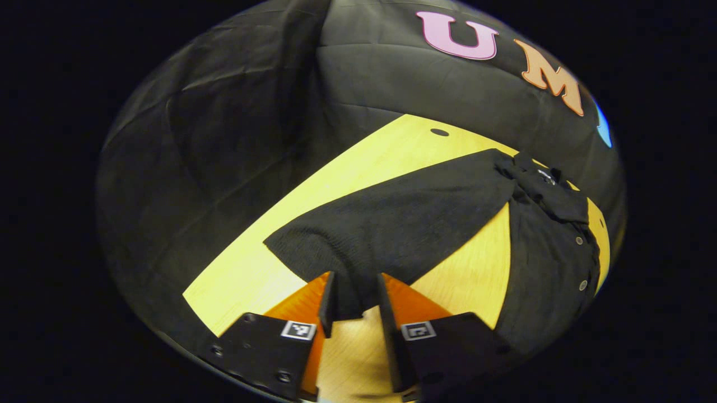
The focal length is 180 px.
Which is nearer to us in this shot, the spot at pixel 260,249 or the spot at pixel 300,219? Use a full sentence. Of the two, the spot at pixel 260,249 and the spot at pixel 300,219, the one nearest the camera is the spot at pixel 260,249.
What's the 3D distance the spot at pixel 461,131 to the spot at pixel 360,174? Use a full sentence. Measured in 3D, the distance from the spot at pixel 461,131 to the spot at pixel 360,174 is 42.2 centimeters.
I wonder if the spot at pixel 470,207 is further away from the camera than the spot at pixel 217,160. no
